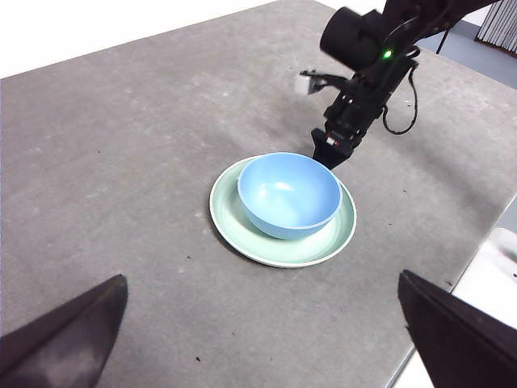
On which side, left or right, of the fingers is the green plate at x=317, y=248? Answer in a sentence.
To reach the green plate at x=317, y=248, the hand has to go right.
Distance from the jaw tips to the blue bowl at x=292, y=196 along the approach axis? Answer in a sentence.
The axial distance from the jaws to the blue bowl at x=292, y=196 is 39.3 centimetres.
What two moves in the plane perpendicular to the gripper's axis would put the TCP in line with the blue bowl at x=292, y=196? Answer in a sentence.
In gripper coordinates, pointing the fingers straight at the blue bowl at x=292, y=196 calls for a shift of 3.9 centimetres right and 11.7 centimetres down.
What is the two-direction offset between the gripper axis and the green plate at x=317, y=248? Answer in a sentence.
Aligning the claw with the green plate at x=317, y=248 in the gripper's own frame takes 6.8 centimetres right and 16.5 centimetres down.
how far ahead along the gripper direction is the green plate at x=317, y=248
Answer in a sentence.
The remaining forward travel before the fingers are even with the green plate at x=317, y=248 is 32.4 centimetres.
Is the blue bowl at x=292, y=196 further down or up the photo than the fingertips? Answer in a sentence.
In the photo, the blue bowl at x=292, y=196 appears further up.
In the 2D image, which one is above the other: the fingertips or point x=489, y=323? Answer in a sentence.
The fingertips appear above point x=489, y=323 in the 2D image.
